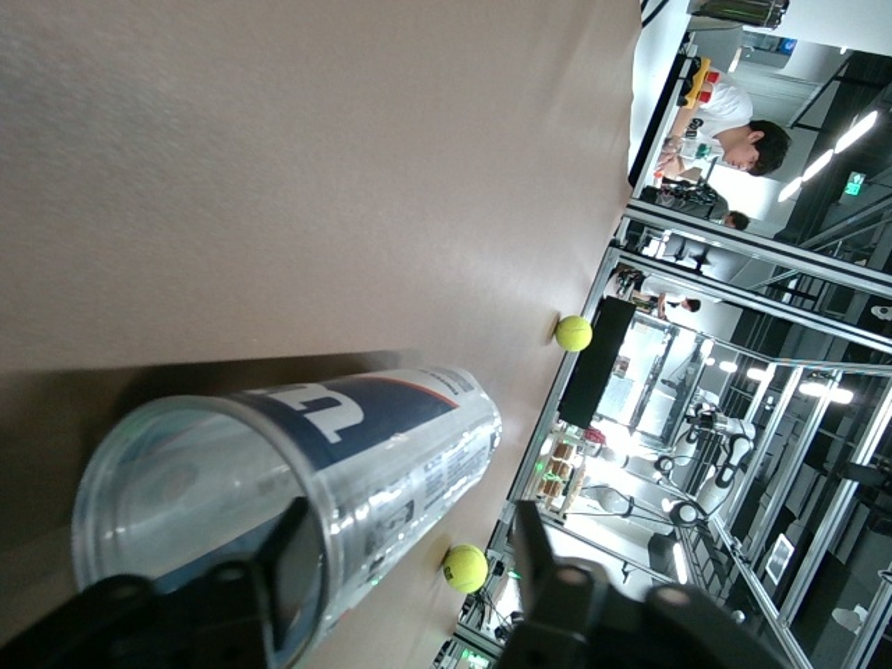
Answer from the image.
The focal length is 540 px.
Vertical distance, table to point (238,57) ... 0 millimetres
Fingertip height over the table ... 79 millimetres
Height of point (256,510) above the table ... 16 millimetres
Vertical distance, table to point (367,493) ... 63 millimetres
